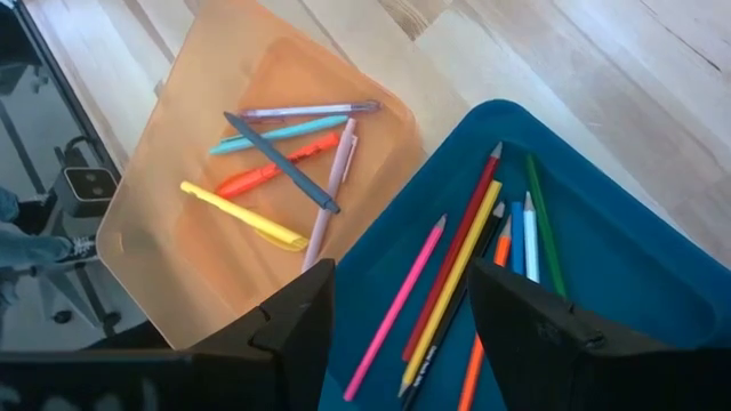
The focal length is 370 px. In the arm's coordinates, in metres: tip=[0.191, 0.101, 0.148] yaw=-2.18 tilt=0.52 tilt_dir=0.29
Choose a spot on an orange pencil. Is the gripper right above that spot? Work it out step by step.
Orange pencil: at (504, 240)
Going straight down, the gripper lands at: (475, 225)
Error right in the image ~ 0.019 m
Error up in the image ~ -0.009 m
Image right, in the arm's axes = (cos(yaw), sin(yaw)) = (cos(-2.18), sin(-2.18)) = (-0.572, -0.820)
Image up, in the arm's axes = (-sin(yaw), cos(yaw)) = (0.820, -0.572)
Move = error right * image right + error up * image up = 0.019 * (-0.572, -0.820) + (-0.009) * (0.820, -0.572) = (-0.018, -0.010) m
Target = tip + move = (0.191, 0.101) + (-0.018, -0.010) = (0.173, 0.091) m
Distance to move = sqrt((-0.018)**2 + (-0.010)**2) = 0.021 m
Lined up (within 0.02 m)? 0.021 >= 0.02, so no
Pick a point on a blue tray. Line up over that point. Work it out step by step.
Blue tray: at (643, 277)
Going straight down, the gripper lands at: (475, 225)
Error right in the image ~ 0.098 m
Error up in the image ~ -0.029 m
Image right, in the arm's axes = (cos(yaw), sin(yaw)) = (cos(-2.18), sin(-2.18)) = (-0.572, -0.820)
Image up, in the arm's axes = (-sin(yaw), cos(yaw)) = (0.820, -0.572)
Move = error right * image right + error up * image up = 0.098 * (-0.572, -0.820) + (-0.029) * (0.820, -0.572) = (-0.080, -0.064) m
Target = tip + move = (0.191, 0.101) + (-0.080, -0.064) = (0.111, 0.037) m
Distance to move = sqrt((-0.080)**2 + (-0.064)**2) = 0.102 m
Lined up already (within 0.02 m)? 0.102 >= 0.02, so no
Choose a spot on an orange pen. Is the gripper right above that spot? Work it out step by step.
Orange pen: at (242, 182)
Going straight down, the gripper lands at: (475, 225)
Error right in the image ~ -0.203 m
Error up in the image ~ 0.032 m
Image right, in the arm's axes = (cos(yaw), sin(yaw)) = (cos(-2.18), sin(-2.18)) = (-0.572, -0.820)
Image up, in the arm's axes = (-sin(yaw), cos(yaw)) = (0.820, -0.572)
Move = error right * image right + error up * image up = -0.203 * (-0.572, -0.820) + 0.032 * (0.820, -0.572) = (0.142, 0.148) m
Target = tip + move = (0.191, 0.101) + (0.142, 0.148) = (0.333, 0.249) m
Distance to move = sqrt(0.142**2 + 0.148**2) = 0.205 m
Lined up (within 0.02 m)? 0.205 >= 0.02, so no
